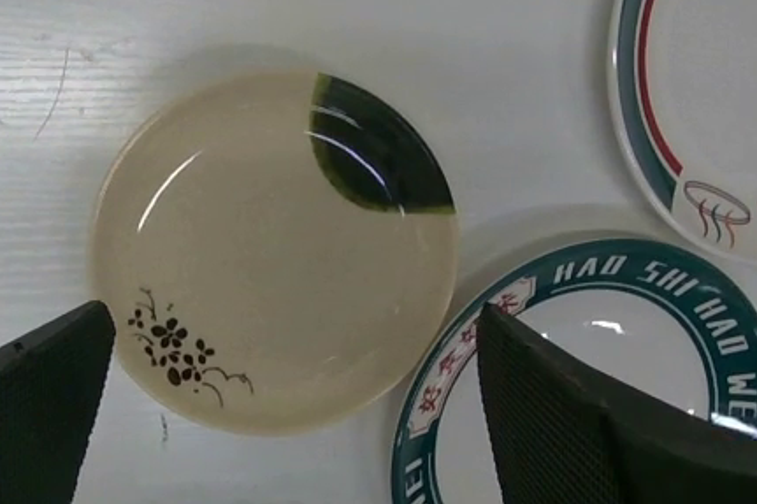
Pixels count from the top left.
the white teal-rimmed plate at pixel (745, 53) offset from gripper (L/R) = Right: 20 cm
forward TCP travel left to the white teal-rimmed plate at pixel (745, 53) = 18 cm
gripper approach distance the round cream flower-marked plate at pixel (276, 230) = 10 cm
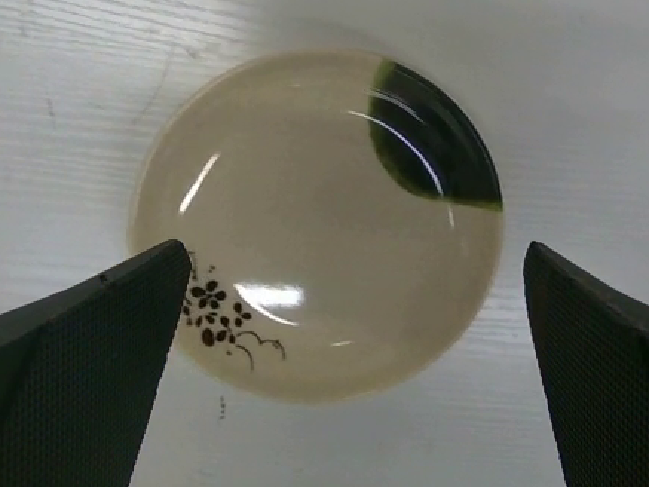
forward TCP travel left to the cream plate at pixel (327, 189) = 7 cm
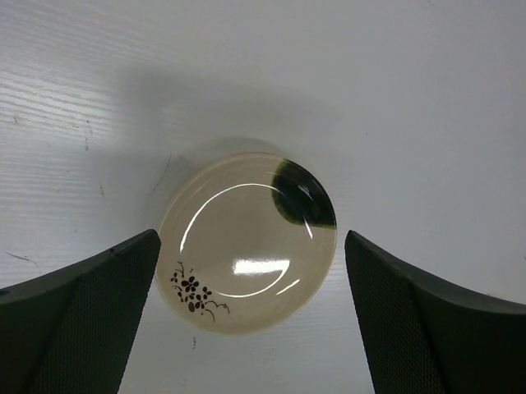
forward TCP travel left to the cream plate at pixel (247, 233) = 6 cm
